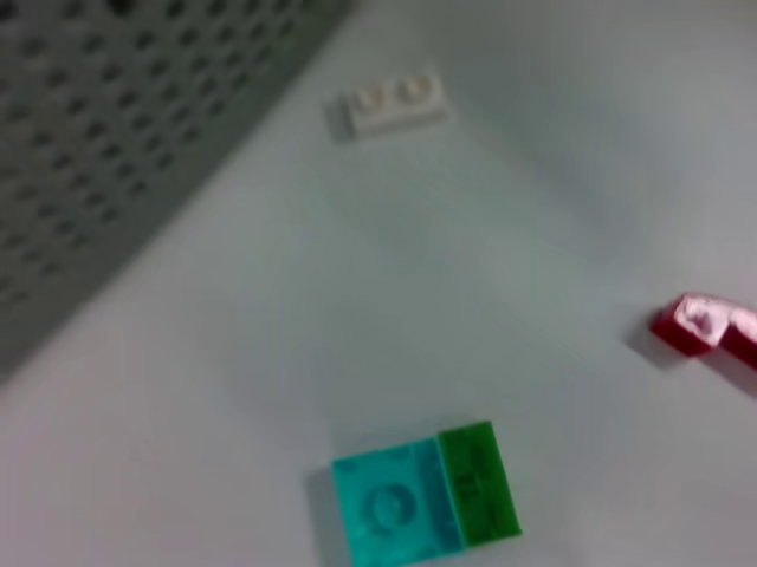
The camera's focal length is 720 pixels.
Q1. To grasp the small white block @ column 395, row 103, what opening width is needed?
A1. About 0.7 in across.

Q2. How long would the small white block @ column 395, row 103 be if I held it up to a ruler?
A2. Roughly 1.3 in.

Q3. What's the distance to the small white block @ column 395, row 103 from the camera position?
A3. It's 9.2 in away.

